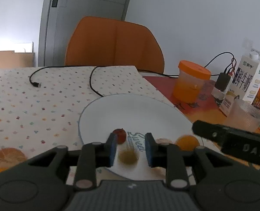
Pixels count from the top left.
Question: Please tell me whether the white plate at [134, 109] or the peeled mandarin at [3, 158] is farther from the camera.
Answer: the white plate

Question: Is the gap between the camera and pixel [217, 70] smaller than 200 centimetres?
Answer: yes

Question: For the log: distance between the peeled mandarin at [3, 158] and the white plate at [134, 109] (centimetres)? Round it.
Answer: roughly 25 centimetres

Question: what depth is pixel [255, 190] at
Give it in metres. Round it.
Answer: roughly 0.04 metres

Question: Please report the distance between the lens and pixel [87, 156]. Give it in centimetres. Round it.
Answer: roughly 9 centimetres

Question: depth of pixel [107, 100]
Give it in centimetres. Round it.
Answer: roughly 30 centimetres

